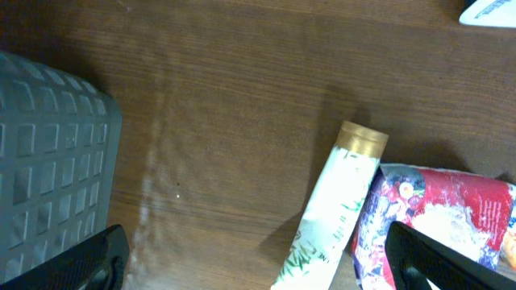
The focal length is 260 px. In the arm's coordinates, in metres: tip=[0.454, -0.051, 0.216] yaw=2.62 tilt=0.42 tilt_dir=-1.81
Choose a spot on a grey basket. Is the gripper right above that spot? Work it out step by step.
Grey basket: at (60, 117)
Spot straight below the gripper: (280, 163)
Offset right in the picture ≈ -0.184 m
Offset up in the picture ≈ 0.049 m
Picture right, in the arm's axes = (cos(yaw), sin(yaw)) = (cos(2.62), sin(2.62)) = (-0.867, 0.498)
Picture up, in the arm's axes = (-sin(yaw), cos(yaw)) = (-0.498, -0.867)
Move = offset right × picture right + offset up × picture up = -0.184 × (-0.867, 0.498) + 0.049 × (-0.498, -0.867) = (0.135, -0.134) m
Target = tip + move = (0.454, -0.051) + (0.135, -0.134) = (0.589, -0.185) m
Length of the move = √(0.135² + (-0.134)²) = 0.190 m
Lined up (within 0.02 m)? 0.190 ≥ 0.02, so no
